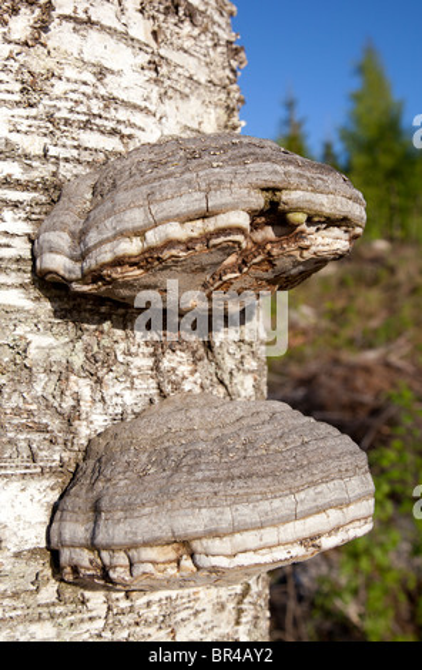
The length of the fungus cap @ <200, 218> is what?
19.0 cm

Tell me how far into the scene the fungus cap @ <200, 218> sits, measured from the camera.
48.2 cm

